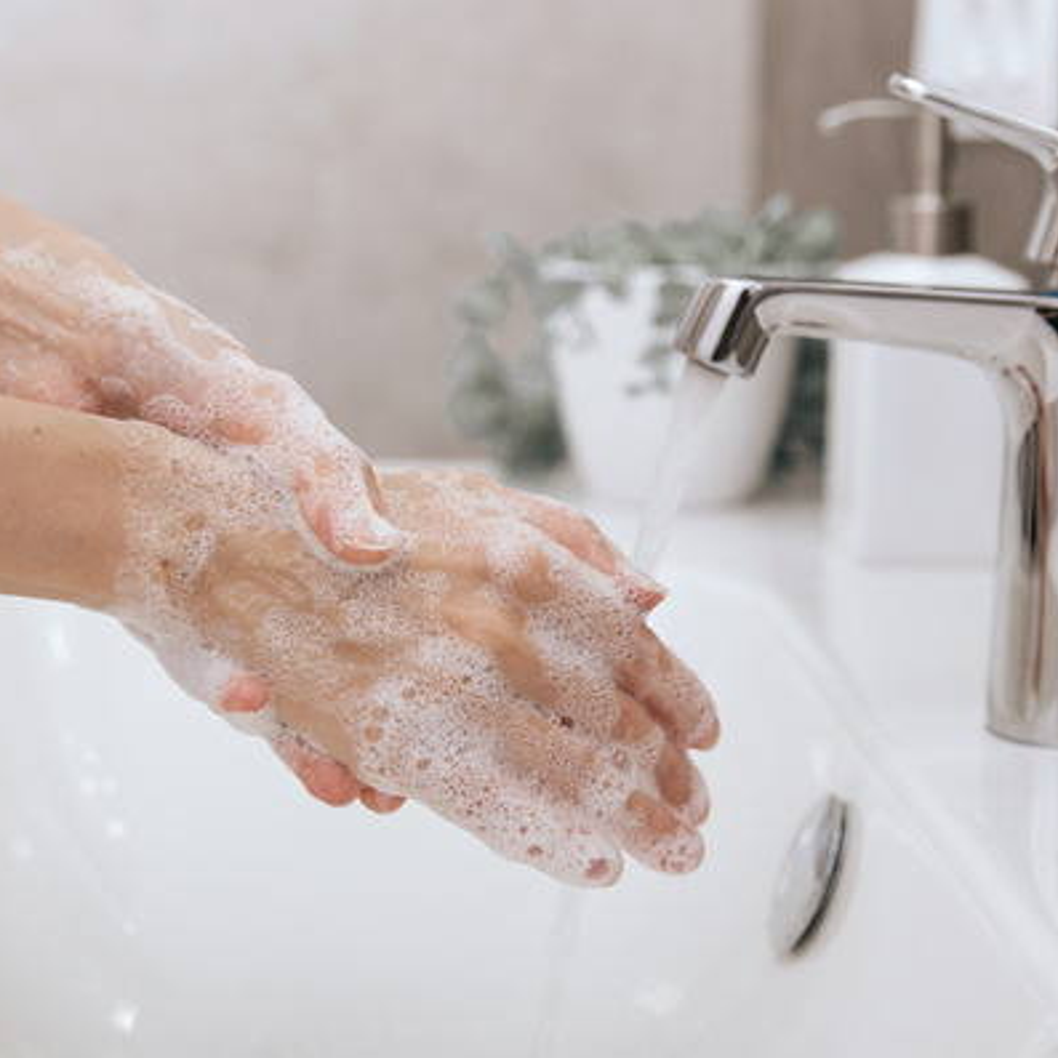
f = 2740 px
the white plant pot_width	95 mm.
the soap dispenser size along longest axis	156 mm.
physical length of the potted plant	155 mm.
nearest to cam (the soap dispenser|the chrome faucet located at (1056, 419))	The chrome faucet.
